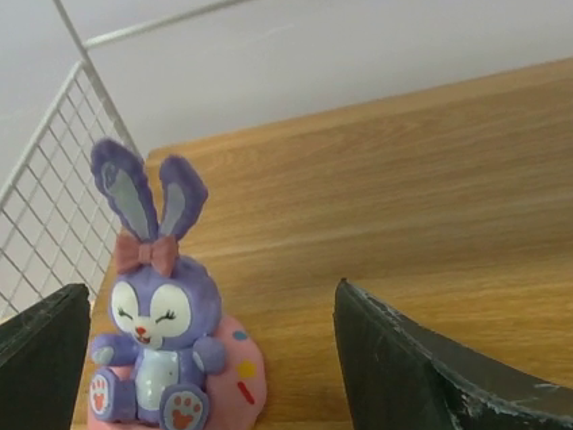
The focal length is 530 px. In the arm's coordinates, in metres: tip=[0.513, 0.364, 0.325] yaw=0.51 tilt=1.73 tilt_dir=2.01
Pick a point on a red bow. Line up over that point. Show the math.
Red bow: at (135, 253)
Going straight down, the gripper lands at: (241, 353)
Offset right in the picture ≈ -0.021 m
Offset up in the picture ≈ 0.018 m
Picture right, in the arm's axes = (cos(yaw), sin(yaw)) = (cos(0.51), sin(0.51)) = (0.873, 0.488)
Picture up, in the arm's axes = (-sin(yaw), cos(yaw)) = (-0.488, 0.873)
Move = offset right · picture right + offset up · picture up = -0.021 · (0.873, 0.488) + 0.018 · (-0.488, 0.873) = (-0.027, 0.005) m
Target = tip + move = (0.513, 0.364) + (-0.027, 0.005) = (0.486, 0.369) m
Distance to move = √((-0.027)² + 0.005²) = 0.027 m
Lined up already (within 0.02 m)? 0.027 ≥ 0.02, so no
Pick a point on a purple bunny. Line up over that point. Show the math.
Purple bunny: at (165, 298)
Going straight down, the gripper lands at: (241, 353)
Offset right in the picture ≈ -0.015 m
Offset up in the picture ≈ 0.006 m
Picture right, in the arm's axes = (cos(yaw), sin(yaw)) = (cos(0.51), sin(0.51)) = (0.873, 0.488)
Picture up, in the arm's axes = (-sin(yaw), cos(yaw)) = (-0.488, 0.873)
Move = offset right · picture right + offset up · picture up = -0.015 · (0.873, 0.488) + 0.006 · (-0.488, 0.873) = (-0.016, -0.002) m
Target = tip + move = (0.513, 0.364) + (-0.016, -0.002) = (0.497, 0.362) m
Distance to move = √((-0.016)² + (-0.002)²) = 0.016 m
Lined up already (within 0.02 m)? 0.016 < 0.02, so yes
